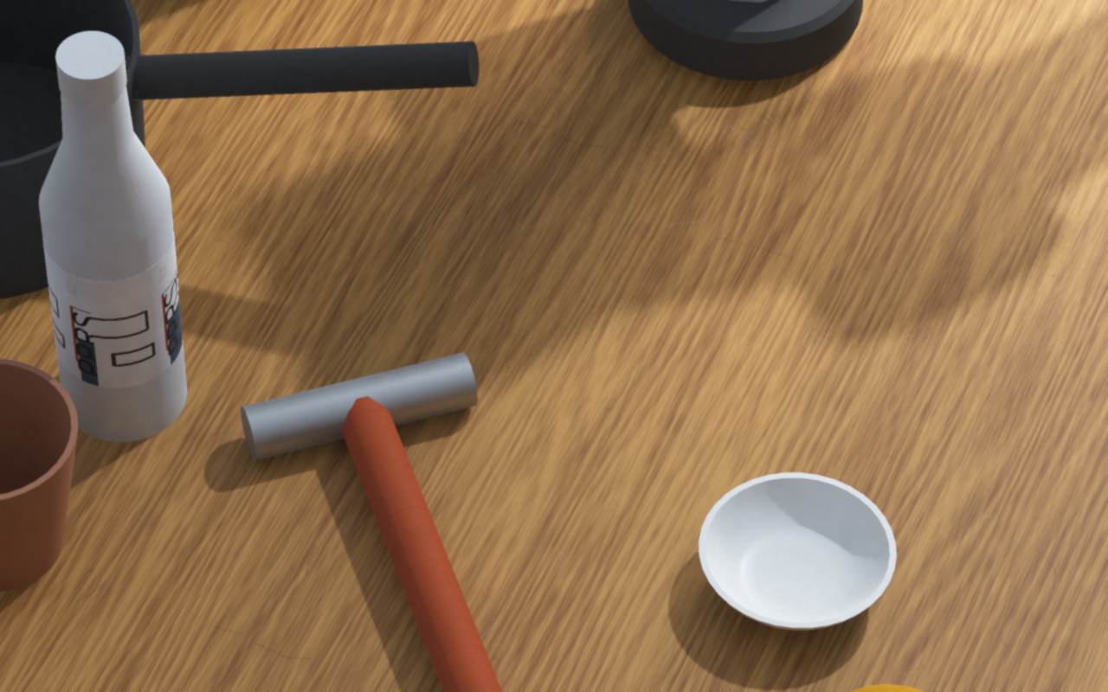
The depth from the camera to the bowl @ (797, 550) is 1.96 m.
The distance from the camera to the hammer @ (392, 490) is 1.95 m.
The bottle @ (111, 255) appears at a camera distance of 1.90 m.
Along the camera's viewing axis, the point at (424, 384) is 2.00 m out.
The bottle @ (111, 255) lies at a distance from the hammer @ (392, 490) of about 0.17 m.
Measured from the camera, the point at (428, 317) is 2.06 m away.
